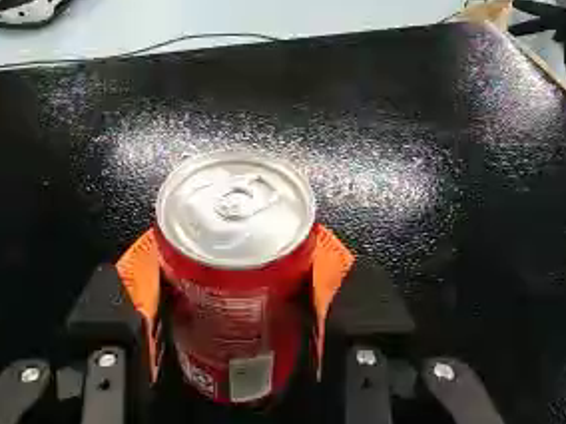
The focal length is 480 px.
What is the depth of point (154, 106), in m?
0.358
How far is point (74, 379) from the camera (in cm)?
12.5
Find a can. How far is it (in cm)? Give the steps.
Position in the image: (234, 208)
Edges: (166, 277), (305, 277)
Size in the image = 305 − 166 = 139 px
True size ≈ 4.8 cm
Depth = focal length × true size ÷ size in the image = 480 × 4.8 ÷ 139 = 16.6 cm
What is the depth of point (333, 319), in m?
0.138
